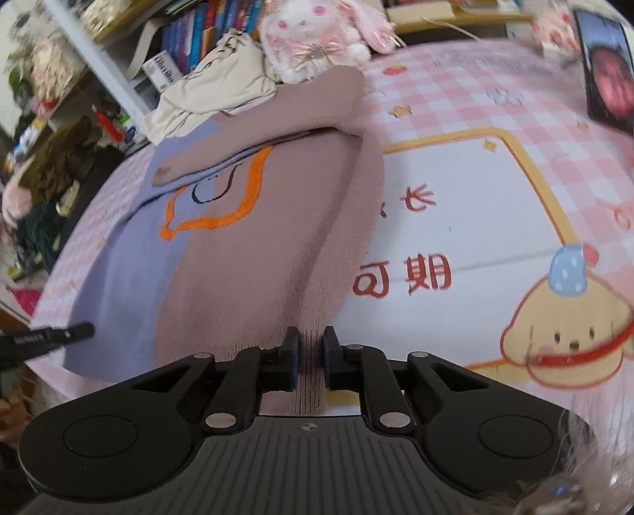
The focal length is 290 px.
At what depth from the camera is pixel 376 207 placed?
18.7 centimetres

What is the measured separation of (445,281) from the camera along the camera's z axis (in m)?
0.16

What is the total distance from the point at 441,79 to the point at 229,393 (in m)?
0.40

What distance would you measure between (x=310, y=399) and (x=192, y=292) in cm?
12.7

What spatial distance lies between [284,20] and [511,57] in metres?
0.35

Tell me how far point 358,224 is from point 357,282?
3.6cm

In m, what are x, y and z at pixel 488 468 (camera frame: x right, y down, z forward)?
(0.033, 0.037, 0.036)

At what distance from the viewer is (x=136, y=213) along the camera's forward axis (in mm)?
376

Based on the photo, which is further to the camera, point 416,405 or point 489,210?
point 489,210

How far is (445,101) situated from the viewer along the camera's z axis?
0.26m

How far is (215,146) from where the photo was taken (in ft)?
1.16

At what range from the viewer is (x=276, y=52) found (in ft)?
1.32

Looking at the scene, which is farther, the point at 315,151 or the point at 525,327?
the point at 315,151

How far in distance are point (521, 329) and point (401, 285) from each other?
7.7cm

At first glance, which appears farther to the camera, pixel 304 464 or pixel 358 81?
pixel 358 81

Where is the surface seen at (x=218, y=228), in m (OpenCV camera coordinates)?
(-0.076, -0.030, 0.247)

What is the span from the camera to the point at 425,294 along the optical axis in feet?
0.53

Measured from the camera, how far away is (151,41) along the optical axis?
46.3cm

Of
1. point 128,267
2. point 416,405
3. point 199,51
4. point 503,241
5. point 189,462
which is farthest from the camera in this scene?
point 199,51

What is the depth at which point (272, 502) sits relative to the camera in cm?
3.5

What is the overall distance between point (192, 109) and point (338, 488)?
638mm

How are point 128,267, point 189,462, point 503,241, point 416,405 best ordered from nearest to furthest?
point 189,462 → point 416,405 → point 503,241 → point 128,267

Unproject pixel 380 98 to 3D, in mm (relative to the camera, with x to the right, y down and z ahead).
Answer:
(89, -199, 309)
